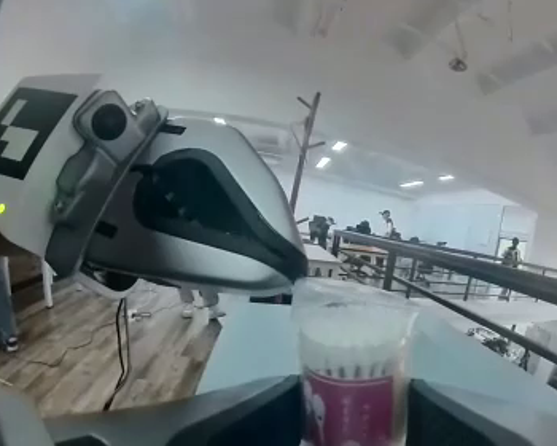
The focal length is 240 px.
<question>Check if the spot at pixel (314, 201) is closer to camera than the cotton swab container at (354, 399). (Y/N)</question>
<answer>N</answer>
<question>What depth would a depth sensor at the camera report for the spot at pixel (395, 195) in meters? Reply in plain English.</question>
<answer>The spot at pixel (395, 195) sits about 5.27 m away.</answer>
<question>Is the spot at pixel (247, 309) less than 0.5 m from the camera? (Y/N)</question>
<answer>N</answer>
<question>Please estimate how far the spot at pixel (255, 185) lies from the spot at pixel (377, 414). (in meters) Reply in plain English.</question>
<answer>That's roughly 0.11 m.</answer>
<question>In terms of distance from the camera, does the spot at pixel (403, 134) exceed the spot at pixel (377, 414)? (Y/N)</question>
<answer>Y</answer>
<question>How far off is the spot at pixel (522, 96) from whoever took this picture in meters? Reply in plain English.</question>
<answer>I'd estimate 2.44 m.</answer>
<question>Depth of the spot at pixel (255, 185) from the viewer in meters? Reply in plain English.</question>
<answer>Somewhere near 0.11 m.</answer>
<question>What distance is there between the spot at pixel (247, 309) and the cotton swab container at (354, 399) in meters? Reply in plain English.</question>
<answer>They're about 0.78 m apart.</answer>
